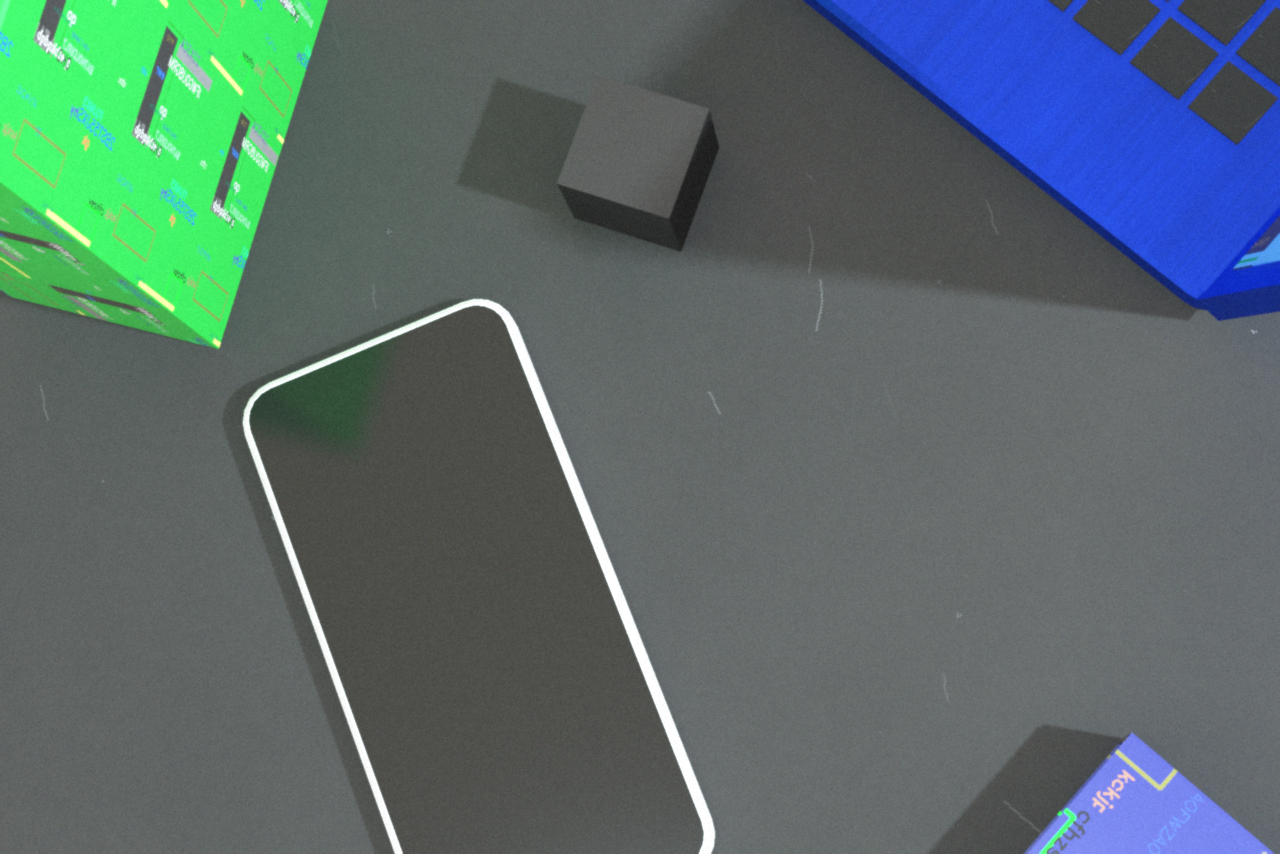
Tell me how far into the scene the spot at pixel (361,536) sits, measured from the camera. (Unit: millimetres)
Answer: 577
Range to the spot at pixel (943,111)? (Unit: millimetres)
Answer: 587
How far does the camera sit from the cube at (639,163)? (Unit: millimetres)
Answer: 565
